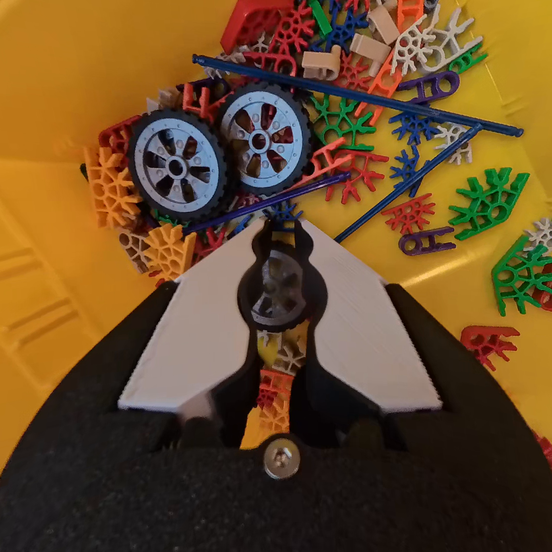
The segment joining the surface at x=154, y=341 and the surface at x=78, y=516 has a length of 0.036 m.
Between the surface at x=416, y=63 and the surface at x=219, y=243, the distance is 0.115 m.
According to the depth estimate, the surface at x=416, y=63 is 0.125 m from the camera.
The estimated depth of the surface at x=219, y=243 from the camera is 0.152 m.
